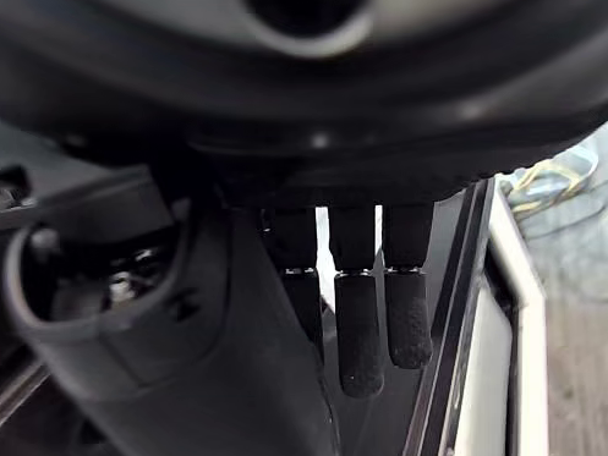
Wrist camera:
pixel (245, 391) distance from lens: 68 millimeters.
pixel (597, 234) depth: 860 millimeters.
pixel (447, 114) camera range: 55 millimeters.
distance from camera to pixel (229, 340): 64 millimeters.
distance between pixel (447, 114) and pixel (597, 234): 1070 millimeters.
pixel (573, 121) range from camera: 60 millimeters.
